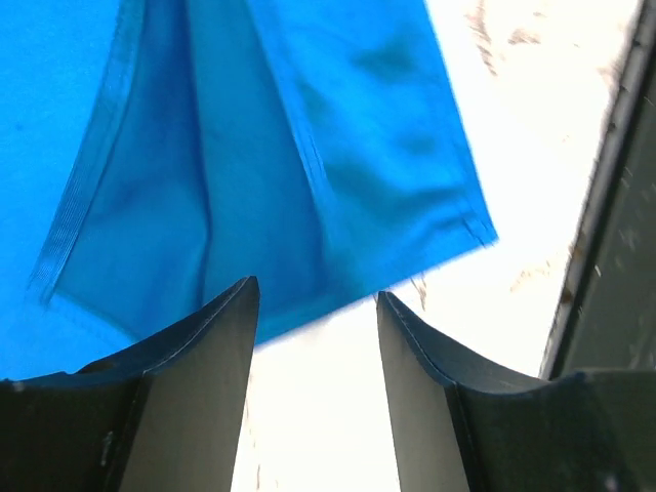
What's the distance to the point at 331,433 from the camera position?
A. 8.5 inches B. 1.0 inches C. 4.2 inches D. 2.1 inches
A
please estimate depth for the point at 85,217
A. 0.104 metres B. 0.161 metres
B
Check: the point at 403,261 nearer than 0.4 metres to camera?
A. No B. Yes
B
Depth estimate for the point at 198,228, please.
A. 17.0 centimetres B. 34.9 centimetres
A
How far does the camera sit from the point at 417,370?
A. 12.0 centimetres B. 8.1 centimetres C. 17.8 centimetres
B
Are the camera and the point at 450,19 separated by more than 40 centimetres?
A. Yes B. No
B
